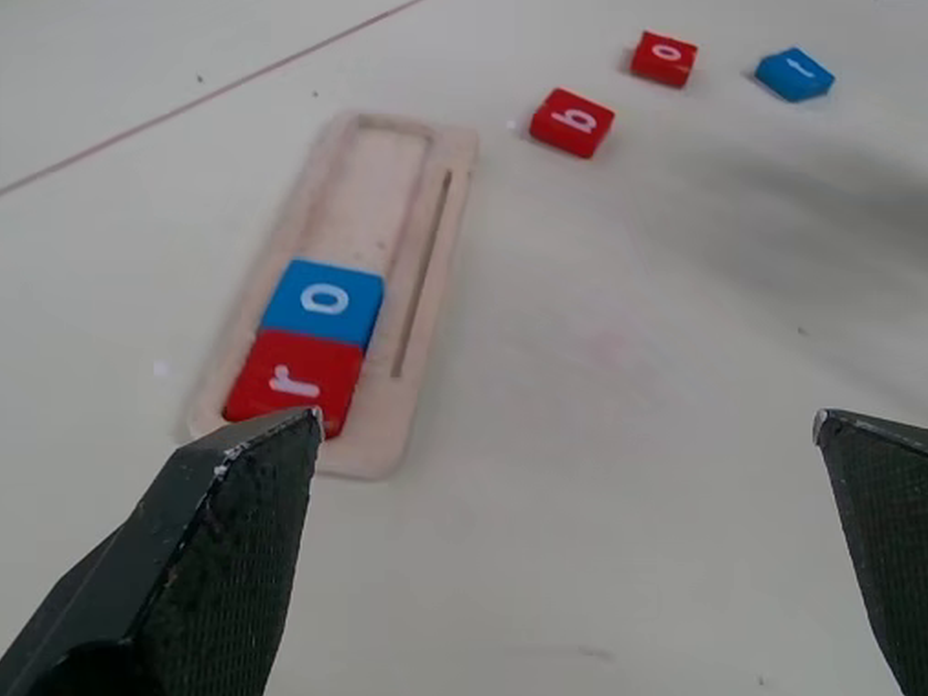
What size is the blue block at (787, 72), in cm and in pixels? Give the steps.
True span ≈ 3.3 cm
Endpoints: (767, 57), (819, 96)
Span in pixels = √((819 − 767)² + (96 − 57)²) = 65 px
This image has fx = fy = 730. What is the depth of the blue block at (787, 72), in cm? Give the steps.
Depth = focal length × true span / span in pixels = 730 × 3.3 / 65 = 37.1 cm
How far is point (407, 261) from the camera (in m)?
0.238
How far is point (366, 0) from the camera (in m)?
0.341
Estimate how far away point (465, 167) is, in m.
0.274
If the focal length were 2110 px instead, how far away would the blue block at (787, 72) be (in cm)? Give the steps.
Depth = focal length × true span / span in pixels = 2110 × 3.3 / 65 = 107.1 cm
